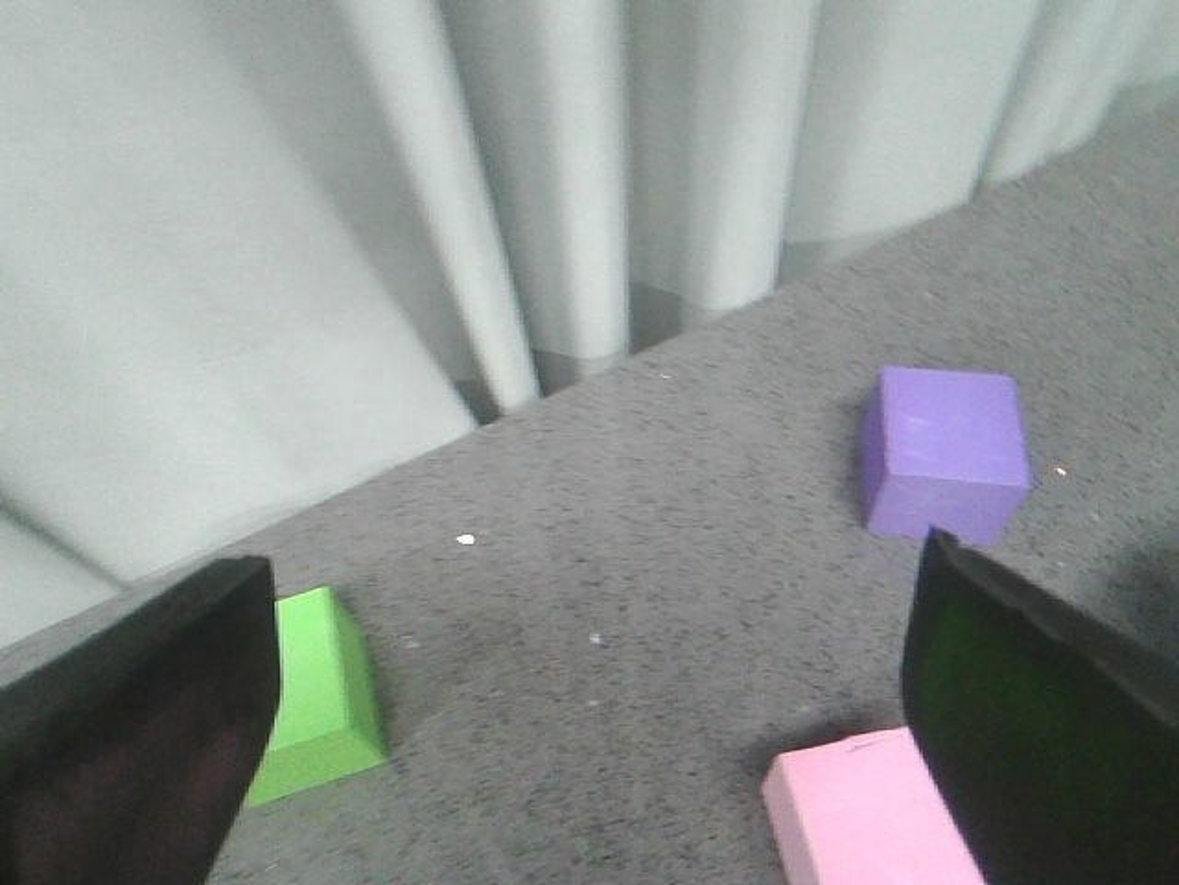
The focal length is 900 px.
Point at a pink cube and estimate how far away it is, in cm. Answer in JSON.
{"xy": [857, 810], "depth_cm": 32.5}
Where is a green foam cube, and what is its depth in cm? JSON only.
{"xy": [325, 738], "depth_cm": 35.3}
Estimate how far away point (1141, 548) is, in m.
0.441
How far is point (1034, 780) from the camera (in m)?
0.079
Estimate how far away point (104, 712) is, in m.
0.068
